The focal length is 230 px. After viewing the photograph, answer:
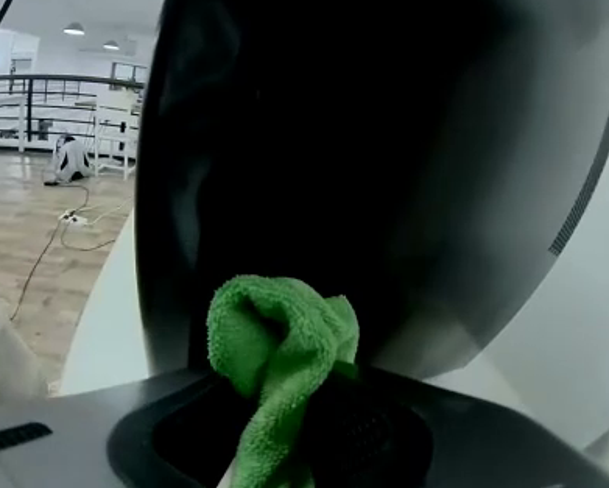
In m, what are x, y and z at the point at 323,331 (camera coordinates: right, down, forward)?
(0.007, 0.029, 0.076)

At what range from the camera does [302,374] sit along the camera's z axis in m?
0.07

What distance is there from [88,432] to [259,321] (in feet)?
0.21

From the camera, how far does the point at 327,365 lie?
0.07m

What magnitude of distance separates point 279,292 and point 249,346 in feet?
0.08

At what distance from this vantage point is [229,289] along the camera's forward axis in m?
0.08

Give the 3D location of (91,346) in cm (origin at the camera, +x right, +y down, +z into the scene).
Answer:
(-20.5, 10.1, 16.3)

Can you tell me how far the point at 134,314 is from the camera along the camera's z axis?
0.21 meters

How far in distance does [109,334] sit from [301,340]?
0.23 m

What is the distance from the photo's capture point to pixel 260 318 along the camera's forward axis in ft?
0.27

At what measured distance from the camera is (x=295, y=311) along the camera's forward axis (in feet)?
0.25

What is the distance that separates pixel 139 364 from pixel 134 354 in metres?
0.01

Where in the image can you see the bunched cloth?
(281, 340)

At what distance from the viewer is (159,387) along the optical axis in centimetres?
6.1

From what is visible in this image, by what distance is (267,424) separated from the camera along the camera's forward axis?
6.6 cm
